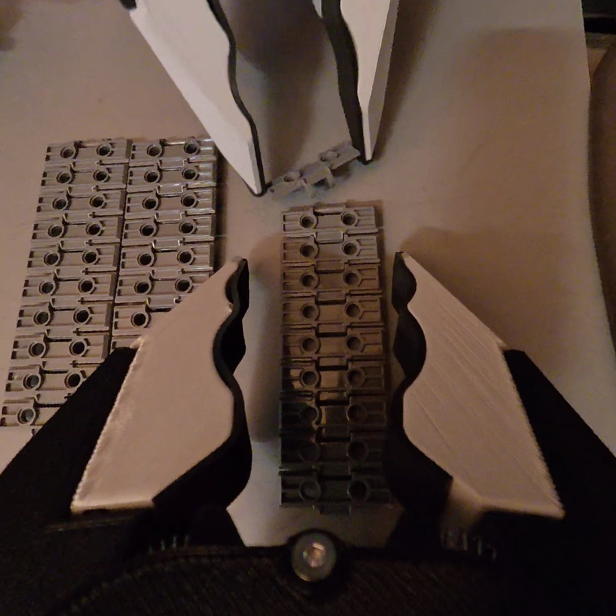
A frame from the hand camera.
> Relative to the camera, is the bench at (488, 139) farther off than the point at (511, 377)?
Yes
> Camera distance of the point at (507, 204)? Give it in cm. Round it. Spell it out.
Sixteen centimetres
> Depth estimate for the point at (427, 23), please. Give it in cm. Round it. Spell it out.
Eighteen centimetres
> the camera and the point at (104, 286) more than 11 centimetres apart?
Yes
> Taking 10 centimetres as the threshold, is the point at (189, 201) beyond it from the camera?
Yes
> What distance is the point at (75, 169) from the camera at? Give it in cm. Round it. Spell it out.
Seventeen centimetres
